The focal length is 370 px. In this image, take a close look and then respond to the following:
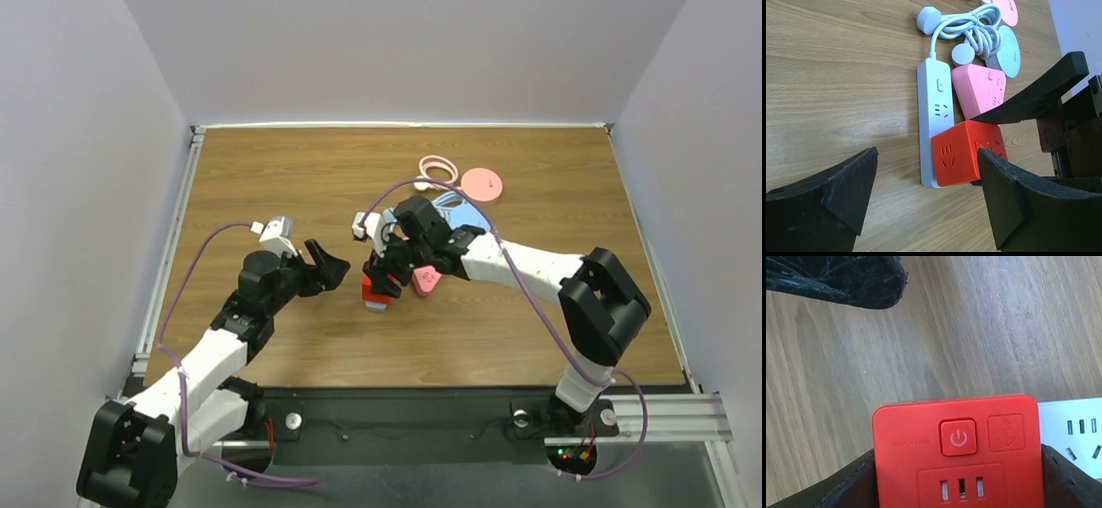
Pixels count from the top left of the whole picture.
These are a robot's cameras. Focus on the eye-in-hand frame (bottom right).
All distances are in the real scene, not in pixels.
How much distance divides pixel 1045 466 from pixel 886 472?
56 millimetres

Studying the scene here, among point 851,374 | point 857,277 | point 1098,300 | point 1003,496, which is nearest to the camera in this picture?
point 857,277

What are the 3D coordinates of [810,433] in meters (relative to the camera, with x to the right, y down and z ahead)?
(-0.079, 0.034, 0.244)

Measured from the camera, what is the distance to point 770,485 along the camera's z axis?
24.8cm

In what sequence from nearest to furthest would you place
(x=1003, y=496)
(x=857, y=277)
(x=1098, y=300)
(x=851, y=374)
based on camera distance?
(x=857, y=277), (x=1003, y=496), (x=1098, y=300), (x=851, y=374)

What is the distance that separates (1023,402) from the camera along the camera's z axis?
0.415 ft

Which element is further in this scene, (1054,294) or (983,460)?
(1054,294)

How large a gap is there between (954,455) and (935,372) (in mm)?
109

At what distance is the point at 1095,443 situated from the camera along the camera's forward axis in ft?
0.604

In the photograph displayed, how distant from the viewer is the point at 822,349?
24.5 cm

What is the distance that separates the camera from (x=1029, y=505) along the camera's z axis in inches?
4.90

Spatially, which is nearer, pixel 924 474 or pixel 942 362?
pixel 924 474

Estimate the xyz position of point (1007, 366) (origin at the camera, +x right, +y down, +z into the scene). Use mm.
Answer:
(45, -9, 222)

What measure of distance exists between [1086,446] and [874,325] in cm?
14.8

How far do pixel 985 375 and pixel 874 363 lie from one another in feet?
0.233

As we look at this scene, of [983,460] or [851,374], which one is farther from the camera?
[851,374]

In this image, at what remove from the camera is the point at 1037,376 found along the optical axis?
0.218 m

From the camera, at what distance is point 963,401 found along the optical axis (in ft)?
0.418

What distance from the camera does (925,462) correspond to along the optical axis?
4.96 inches

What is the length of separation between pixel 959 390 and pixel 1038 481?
0.108 metres

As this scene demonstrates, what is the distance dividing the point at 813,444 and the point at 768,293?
103mm

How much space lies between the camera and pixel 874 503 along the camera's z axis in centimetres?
12.7

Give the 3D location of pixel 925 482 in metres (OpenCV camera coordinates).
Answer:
(-0.003, 0.035, 0.126)
